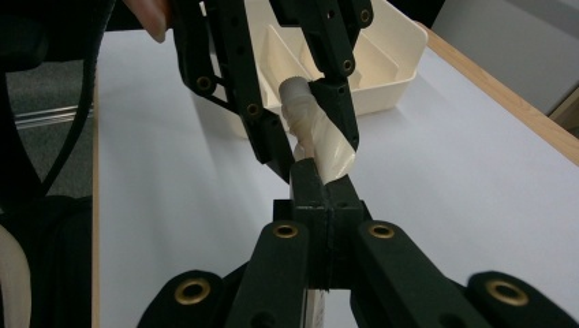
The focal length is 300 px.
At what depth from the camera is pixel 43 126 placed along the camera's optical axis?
1256 millimetres

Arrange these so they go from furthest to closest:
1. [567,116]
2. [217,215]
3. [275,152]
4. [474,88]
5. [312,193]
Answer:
[567,116]
[474,88]
[217,215]
[275,152]
[312,193]

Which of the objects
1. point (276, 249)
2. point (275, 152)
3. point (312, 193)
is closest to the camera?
point (276, 249)

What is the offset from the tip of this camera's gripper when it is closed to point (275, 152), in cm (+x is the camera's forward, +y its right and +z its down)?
(2.5, -1.5, -1.2)

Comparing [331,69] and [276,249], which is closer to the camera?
[276,249]

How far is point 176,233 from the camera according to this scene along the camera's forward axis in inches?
9.64

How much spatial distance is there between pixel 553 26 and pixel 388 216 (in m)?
1.27

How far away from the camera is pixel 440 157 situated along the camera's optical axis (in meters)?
0.33

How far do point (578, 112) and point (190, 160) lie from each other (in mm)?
1538

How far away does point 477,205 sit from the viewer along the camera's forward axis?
0.29m

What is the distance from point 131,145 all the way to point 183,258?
14.0 cm

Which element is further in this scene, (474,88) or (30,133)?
(30,133)

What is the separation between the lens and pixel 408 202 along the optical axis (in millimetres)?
285

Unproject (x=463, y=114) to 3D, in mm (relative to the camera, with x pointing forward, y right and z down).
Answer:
(382, 226, -64)

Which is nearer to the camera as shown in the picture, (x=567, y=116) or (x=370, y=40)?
(x=370, y=40)

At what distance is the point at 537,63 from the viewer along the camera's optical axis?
1134mm

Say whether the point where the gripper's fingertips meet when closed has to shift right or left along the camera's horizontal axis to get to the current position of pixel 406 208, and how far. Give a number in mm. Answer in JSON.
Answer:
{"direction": "right", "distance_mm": 102}

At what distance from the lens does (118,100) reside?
1.123ft

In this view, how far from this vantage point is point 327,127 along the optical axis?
0.399ft

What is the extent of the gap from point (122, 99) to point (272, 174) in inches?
8.03

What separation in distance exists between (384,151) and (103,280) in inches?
11.19

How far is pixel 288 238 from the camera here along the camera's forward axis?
0.230 feet

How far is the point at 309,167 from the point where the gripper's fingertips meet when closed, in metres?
0.005

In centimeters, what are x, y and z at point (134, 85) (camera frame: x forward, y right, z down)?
(36.2, -18.9, -9.6)

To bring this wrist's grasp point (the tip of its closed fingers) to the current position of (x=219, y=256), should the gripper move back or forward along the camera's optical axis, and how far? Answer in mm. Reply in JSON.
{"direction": "forward", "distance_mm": 123}

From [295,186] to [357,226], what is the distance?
0.03 m

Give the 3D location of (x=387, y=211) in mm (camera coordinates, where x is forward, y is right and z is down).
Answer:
(277, 92, 44)
